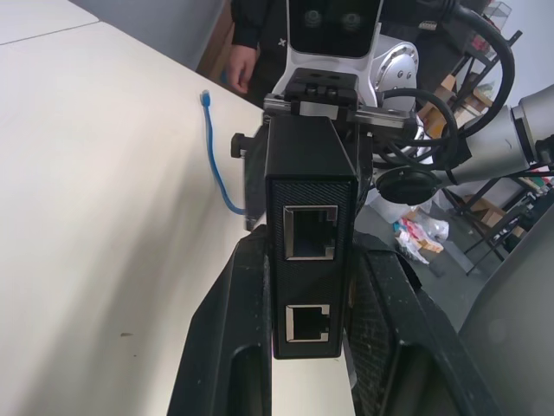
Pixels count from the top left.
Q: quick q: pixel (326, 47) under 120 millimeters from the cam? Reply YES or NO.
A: NO
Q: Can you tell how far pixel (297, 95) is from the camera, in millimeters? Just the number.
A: 161
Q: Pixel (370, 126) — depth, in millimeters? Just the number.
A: 171
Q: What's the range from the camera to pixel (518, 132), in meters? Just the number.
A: 0.278
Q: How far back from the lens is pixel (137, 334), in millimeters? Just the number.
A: 203
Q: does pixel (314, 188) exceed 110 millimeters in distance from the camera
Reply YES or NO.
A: NO
